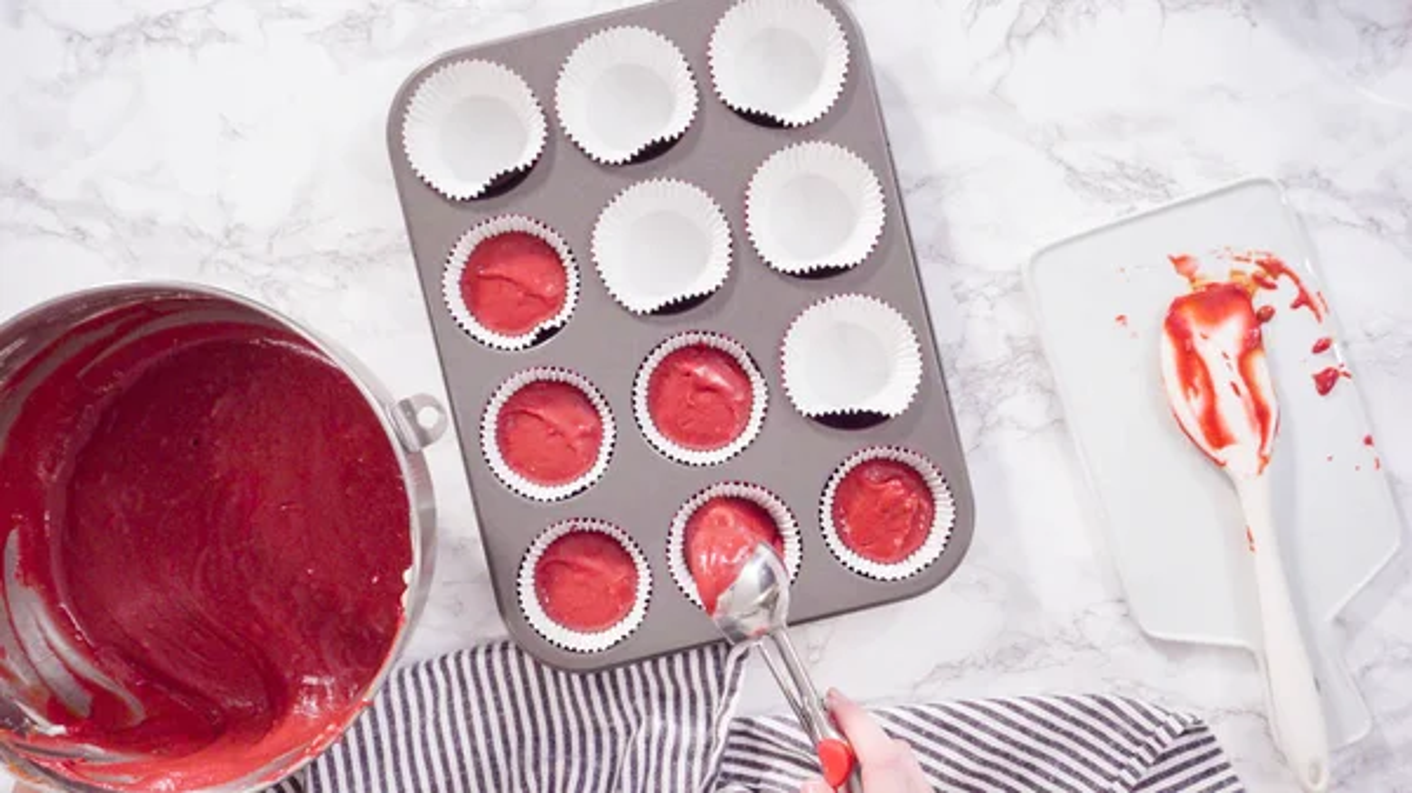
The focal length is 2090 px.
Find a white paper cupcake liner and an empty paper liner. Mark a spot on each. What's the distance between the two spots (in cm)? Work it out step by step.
White paper cupcake liner: at (937, 516), depth ≈ 103.5 cm
Empty paper liner: at (471, 128), depth ≈ 104.9 cm
Difference in the image plane ≈ 30.3 cm
Depth difference = 104.9 - 103.5 = 1.4 cm
Total distance = √(difference in the image plane² + depth difference²) = √(30.3² + 1.4²) = 30.3 cm
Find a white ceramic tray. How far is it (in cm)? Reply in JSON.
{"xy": [1173, 476], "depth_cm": 108.8}
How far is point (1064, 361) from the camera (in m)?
1.088
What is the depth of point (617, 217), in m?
1.037
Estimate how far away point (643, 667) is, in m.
1.057
